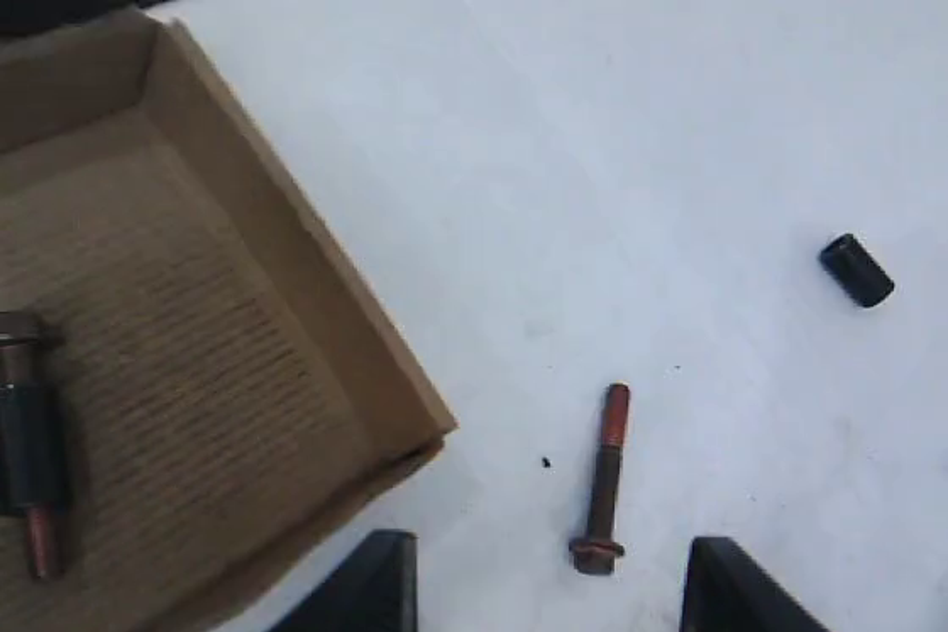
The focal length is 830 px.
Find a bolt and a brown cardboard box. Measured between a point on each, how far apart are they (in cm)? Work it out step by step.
Bolt: pixel (596, 554), depth ≈ 28.7 cm
Brown cardboard box: pixel (246, 397), depth ≈ 26.6 cm
Offset across the image ≈ 12.5 cm
Depth offset = 28.7 - 26.6 = 2.1 cm
Total distance = √(offset across the image² + depth offset²) = √(12.5² + 2.1²) = 12.7 cm
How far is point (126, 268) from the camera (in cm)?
26.1
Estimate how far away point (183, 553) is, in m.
0.246
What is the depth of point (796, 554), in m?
0.342
